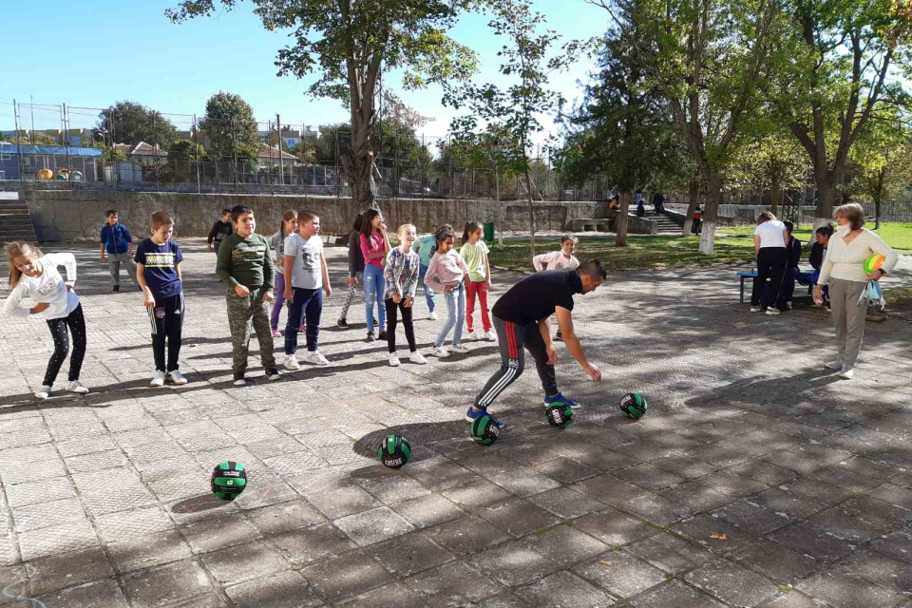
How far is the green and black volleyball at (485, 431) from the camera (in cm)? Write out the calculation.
Edges: (484, 414), (484, 445)
True span ≈ 24.9 cm
Span in the image = 445 − 414 = 31 px
Focal length ≈ 680 px
Distance = focal length × true span ÷ span in the image = 680 × 24.9 ÷ 31 = 546.2 cm
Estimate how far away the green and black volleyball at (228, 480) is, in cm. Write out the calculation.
Edges: (229, 460), (229, 501)
True span ≈ 26.0 cm
Span in the image = 501 − 460 = 41 px
Distance = focal length × true span ÷ span in the image = 680 × 26.0 ÷ 41 = 431.2 cm
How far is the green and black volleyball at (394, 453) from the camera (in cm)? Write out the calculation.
Edges: (394, 433), (394, 469)
True span ≈ 25.3 cm
Span in the image = 469 − 433 = 36 px
Distance = focal length × true span ÷ span in the image = 680 × 25.3 ÷ 36 = 477.9 cm
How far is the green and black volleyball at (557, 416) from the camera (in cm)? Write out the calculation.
Edges: (545, 414), (573, 414)
True span ≈ 23.4 cm
Span in the image = 573 − 545 = 28 px
Distance = focal length × true span ÷ span in the image = 680 × 23.4 ÷ 28 = 568.3 cm
